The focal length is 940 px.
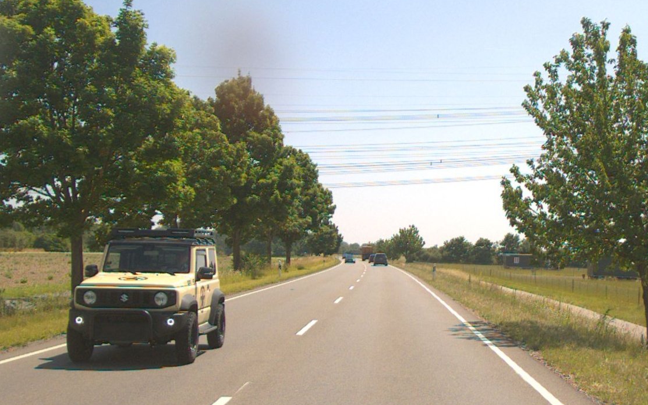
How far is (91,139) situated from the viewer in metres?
26.8

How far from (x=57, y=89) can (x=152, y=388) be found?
17686mm

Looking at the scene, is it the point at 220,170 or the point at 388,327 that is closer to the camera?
the point at 388,327

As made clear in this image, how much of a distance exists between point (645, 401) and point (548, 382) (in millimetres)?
1737

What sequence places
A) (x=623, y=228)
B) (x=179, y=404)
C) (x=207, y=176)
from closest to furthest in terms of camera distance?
(x=179, y=404) < (x=623, y=228) < (x=207, y=176)

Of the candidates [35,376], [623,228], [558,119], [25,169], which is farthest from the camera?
[25,169]

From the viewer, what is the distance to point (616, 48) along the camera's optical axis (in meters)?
19.0

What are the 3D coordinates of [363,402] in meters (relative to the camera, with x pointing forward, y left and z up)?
(9.57, -0.40, -1.96)

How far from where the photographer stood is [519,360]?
13520mm

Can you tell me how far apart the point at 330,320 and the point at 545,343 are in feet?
22.1

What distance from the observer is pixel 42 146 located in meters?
26.2

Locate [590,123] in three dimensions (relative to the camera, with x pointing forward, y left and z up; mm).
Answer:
(19501, -5607, 1589)

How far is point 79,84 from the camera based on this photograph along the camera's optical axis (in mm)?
27409

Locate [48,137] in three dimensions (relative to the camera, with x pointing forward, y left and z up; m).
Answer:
(26.22, 7.37, 1.66)

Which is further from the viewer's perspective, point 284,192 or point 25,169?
point 284,192

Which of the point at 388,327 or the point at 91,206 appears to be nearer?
the point at 388,327

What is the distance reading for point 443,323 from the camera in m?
20.9

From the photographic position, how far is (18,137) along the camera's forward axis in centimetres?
2643

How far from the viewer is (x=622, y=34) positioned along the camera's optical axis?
61.6 ft

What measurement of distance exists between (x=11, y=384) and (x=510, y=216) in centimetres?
1426

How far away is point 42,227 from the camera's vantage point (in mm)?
30240

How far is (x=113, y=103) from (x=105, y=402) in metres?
18.4

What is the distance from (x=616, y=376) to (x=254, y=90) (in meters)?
51.3
